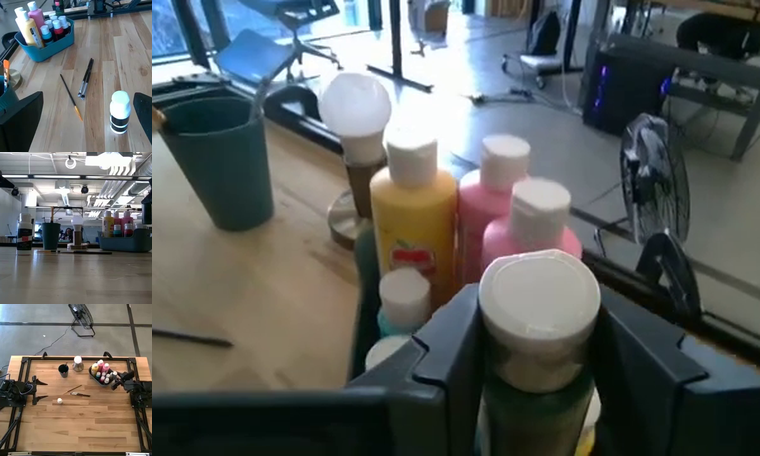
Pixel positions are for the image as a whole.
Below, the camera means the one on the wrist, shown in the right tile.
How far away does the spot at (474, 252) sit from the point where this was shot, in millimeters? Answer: Approximately 245 mm.
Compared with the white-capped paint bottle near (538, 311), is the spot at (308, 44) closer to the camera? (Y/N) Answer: N
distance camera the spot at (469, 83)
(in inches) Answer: It's about 128.5 in away.
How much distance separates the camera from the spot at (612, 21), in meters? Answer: Depth: 2.836 m.
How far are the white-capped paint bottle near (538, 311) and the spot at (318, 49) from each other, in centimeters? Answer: Looks like 381.2 cm.
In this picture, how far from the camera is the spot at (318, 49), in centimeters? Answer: I'd say 342.8 cm.
